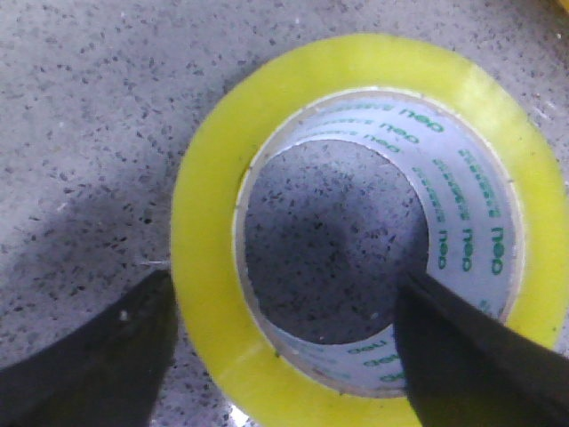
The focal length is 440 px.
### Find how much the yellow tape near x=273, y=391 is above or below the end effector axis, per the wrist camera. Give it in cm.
0.5 down

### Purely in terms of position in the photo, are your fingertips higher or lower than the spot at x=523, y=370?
higher

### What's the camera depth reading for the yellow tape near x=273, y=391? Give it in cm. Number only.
9.9

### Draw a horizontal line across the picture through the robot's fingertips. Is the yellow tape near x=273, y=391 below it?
yes

